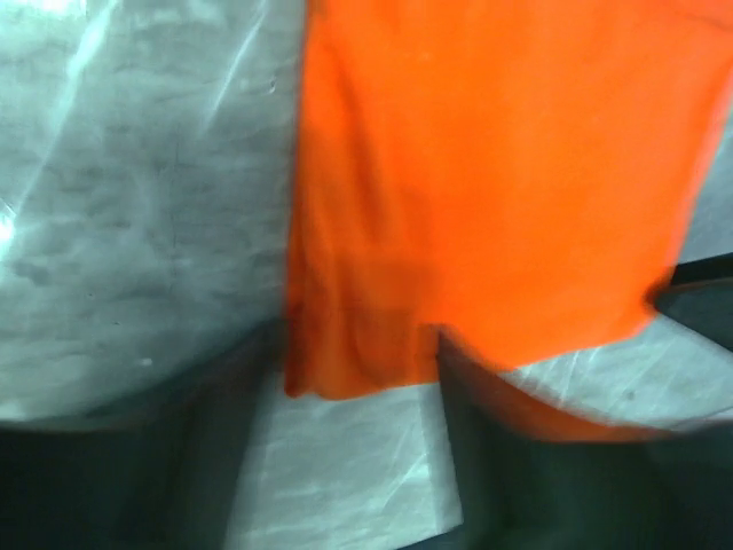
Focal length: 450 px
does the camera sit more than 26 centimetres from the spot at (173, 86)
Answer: no
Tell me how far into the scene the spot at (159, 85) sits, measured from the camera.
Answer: 11.2 centimetres
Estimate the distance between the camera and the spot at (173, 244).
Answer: 12.7 centimetres
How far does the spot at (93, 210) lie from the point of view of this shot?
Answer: 11.4 centimetres
